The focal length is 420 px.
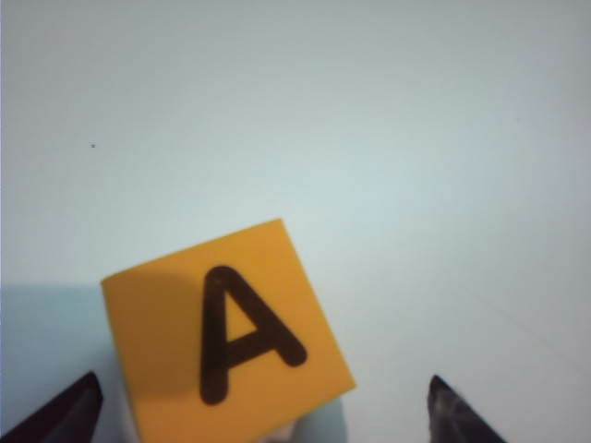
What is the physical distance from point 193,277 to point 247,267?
1.4 cm

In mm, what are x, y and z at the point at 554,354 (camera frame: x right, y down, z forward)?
(104, 55, 175)

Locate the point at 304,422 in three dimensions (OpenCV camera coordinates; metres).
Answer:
(0.000, 0.068, 0.143)

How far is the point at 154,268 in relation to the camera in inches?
4.07

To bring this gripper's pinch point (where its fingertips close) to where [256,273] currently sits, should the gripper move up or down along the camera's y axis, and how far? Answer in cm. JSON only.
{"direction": "up", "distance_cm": 2.5}

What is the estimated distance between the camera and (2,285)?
141 millimetres

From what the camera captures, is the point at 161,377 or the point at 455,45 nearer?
the point at 161,377

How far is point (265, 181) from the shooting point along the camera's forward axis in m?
0.18

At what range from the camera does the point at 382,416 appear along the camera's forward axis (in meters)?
0.15

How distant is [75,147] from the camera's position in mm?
168

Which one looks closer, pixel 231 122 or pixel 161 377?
pixel 161 377

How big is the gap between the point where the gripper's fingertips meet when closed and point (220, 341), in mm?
15

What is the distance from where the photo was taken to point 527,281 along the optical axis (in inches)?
7.38

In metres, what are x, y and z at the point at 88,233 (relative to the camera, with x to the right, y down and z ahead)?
(-0.079, 0.004, 0.155)

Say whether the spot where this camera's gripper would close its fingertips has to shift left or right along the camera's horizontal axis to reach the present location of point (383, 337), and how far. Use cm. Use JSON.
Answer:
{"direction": "right", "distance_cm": 4.0}

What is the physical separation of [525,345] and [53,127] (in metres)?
0.21

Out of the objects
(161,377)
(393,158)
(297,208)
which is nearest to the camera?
(161,377)

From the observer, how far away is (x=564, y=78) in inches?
10.09

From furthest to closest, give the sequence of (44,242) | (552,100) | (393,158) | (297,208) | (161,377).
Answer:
(552,100) → (393,158) → (297,208) → (44,242) → (161,377)

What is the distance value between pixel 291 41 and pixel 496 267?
0.15 m

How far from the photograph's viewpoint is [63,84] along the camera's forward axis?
17.9 cm

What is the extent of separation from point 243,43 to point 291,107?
0.04 metres

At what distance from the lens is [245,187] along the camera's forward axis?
177 mm

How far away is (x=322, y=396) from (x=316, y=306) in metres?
0.02

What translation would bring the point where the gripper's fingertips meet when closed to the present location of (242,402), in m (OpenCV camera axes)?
(-0.005, 0.003, 0.001)

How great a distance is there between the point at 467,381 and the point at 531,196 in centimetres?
10.2
